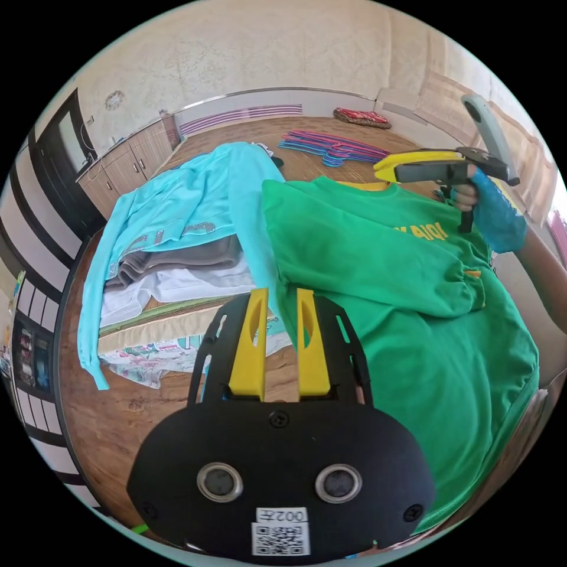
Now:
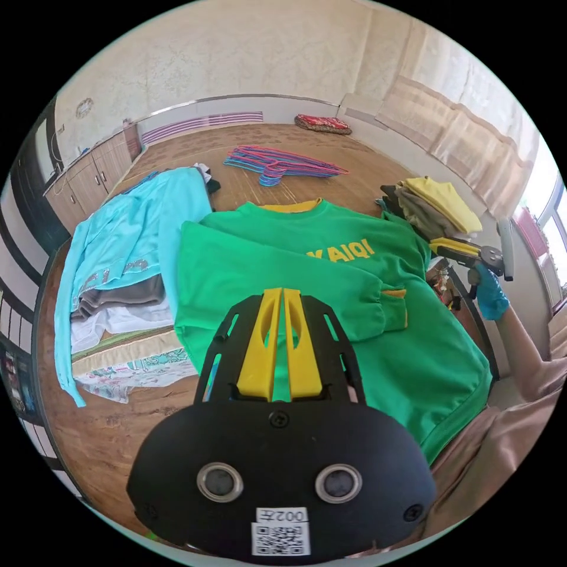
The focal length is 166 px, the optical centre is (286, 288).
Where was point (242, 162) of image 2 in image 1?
[299, 144]
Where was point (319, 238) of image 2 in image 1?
[399, 216]
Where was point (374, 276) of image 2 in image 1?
[455, 257]
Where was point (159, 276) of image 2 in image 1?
[232, 236]
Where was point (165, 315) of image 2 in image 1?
[241, 280]
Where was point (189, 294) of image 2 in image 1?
[284, 251]
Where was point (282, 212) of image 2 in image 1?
[358, 188]
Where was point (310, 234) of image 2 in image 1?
[391, 211]
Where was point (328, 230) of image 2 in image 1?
[404, 210]
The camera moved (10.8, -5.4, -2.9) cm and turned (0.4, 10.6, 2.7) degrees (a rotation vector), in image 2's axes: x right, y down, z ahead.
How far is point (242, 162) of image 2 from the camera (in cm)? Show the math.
Match in image 1: (299, 144)
Lens distortion: too large to triangulate
Depth by eye ~ 54.5 cm
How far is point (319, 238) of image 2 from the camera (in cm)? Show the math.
Match in image 1: (399, 216)
Lens distortion: too large to triangulate
Depth by eye ~ 37.1 cm
